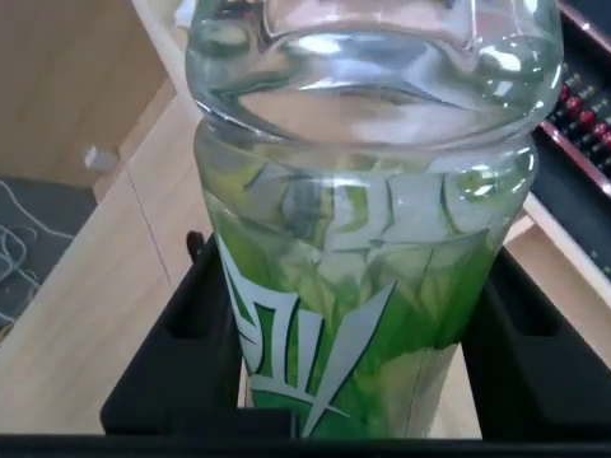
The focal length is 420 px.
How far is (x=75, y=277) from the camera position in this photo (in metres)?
0.630

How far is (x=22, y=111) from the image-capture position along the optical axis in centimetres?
121.0

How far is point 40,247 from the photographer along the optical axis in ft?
4.290

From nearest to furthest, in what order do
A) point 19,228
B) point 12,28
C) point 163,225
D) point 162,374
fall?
point 162,374, point 163,225, point 12,28, point 19,228

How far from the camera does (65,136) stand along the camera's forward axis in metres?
1.322

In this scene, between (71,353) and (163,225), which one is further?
(71,353)

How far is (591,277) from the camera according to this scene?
54.7 centimetres

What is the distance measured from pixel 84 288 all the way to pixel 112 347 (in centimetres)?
11.3

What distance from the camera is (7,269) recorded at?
1.205 metres

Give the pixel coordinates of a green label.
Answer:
[350,255]

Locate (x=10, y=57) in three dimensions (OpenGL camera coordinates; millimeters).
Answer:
(-754, 439, -1095)

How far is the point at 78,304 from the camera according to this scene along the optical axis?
62.0cm

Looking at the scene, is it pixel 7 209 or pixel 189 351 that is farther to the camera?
pixel 7 209

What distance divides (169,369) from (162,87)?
1411 mm

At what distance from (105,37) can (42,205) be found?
610 mm

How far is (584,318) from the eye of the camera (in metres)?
0.619

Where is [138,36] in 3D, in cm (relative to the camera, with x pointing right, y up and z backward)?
(-46.6, 54.0, -118.5)

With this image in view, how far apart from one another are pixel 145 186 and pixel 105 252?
13.0cm
